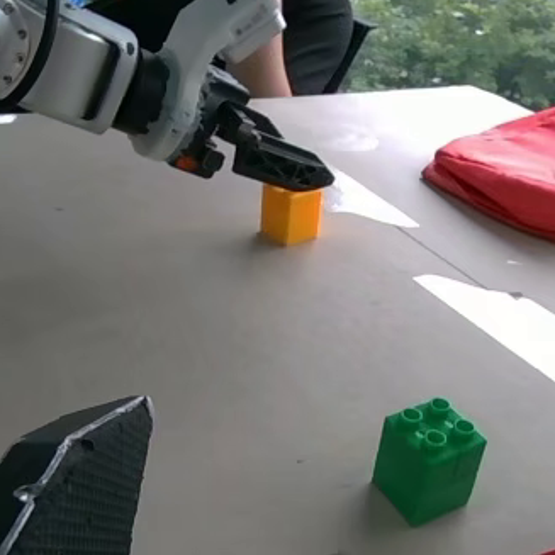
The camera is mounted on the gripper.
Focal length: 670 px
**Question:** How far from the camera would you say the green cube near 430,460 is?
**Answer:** Measured from the camera, the green cube near 430,460 is 10.1in away.

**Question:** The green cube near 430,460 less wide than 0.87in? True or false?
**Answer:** False

